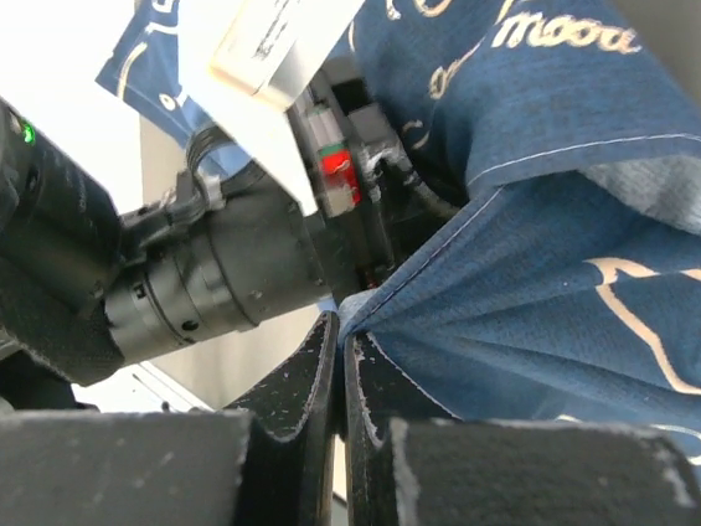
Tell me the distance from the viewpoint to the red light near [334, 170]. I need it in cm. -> about 14.1 cm
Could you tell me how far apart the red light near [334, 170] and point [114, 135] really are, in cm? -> about 71.5 cm
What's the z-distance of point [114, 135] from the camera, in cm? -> about 73.8 cm
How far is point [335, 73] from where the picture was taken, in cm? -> about 16.5 cm
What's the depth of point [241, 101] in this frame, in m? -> about 0.122 m
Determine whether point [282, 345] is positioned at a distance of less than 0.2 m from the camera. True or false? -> false
